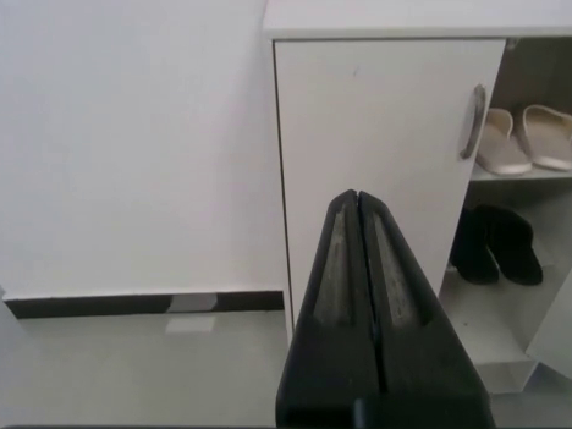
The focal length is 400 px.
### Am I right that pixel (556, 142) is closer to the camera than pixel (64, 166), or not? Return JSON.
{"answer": true}

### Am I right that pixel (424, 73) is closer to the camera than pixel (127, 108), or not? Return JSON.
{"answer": true}

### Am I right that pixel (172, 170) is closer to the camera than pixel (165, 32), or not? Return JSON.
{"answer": false}

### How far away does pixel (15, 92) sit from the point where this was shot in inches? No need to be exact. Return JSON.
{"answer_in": 29}

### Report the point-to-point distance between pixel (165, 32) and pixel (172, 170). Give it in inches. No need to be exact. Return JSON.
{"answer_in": 10}

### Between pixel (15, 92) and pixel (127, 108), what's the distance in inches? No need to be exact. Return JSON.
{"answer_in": 7}

